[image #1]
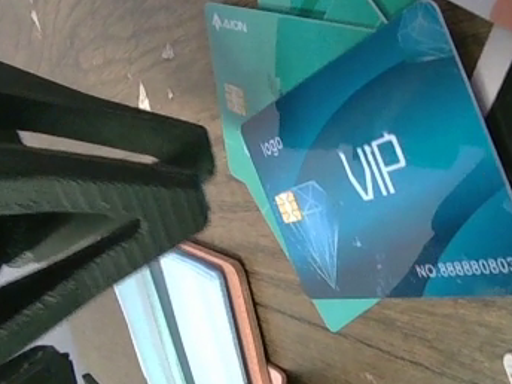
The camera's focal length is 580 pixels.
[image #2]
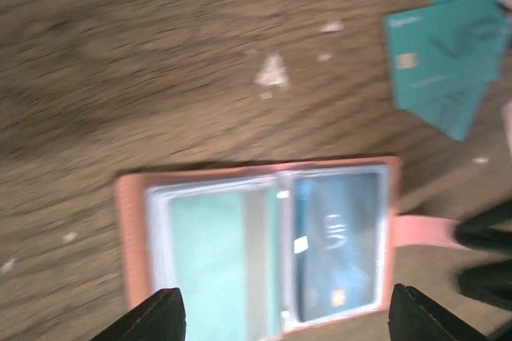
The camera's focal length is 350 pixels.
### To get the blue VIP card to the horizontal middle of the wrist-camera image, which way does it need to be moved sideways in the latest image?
left

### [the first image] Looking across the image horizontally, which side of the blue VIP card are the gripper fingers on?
left

